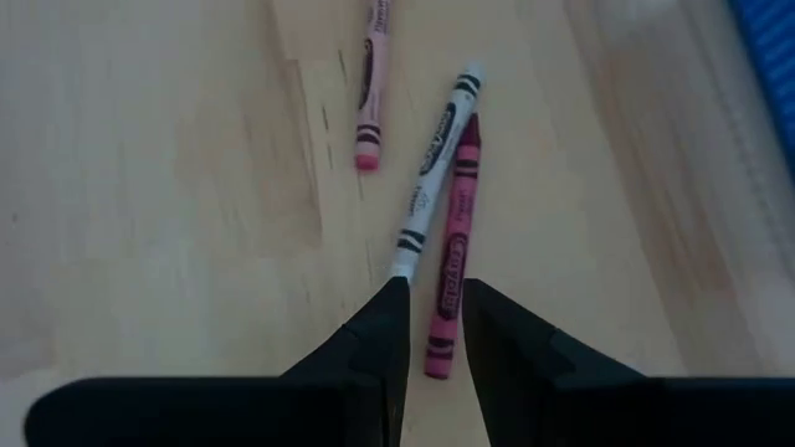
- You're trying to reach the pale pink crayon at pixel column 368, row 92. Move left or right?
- left
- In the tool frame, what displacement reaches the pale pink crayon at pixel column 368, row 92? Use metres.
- 0.022 metres left / 0.050 metres up / 0.055 metres forward
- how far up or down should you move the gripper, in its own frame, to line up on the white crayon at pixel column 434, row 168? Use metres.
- 0.025 metres up
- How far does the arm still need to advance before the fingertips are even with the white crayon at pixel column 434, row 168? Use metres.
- 0.042 metres
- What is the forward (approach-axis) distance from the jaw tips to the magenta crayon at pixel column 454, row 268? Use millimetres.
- 27 millimetres
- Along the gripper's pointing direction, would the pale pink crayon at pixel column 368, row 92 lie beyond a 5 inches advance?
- no
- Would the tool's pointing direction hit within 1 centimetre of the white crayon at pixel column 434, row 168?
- no
